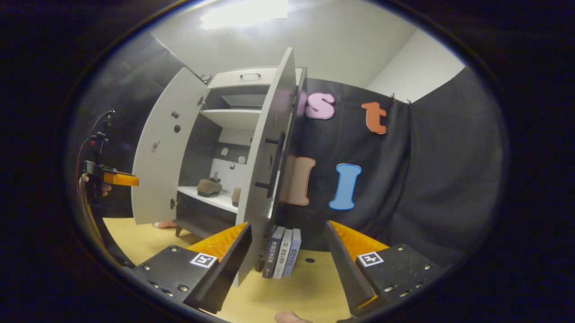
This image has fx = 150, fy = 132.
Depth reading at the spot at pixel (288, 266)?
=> about 0.479 metres
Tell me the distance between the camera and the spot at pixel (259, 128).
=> about 0.254 metres
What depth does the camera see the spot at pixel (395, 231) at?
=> about 0.672 metres
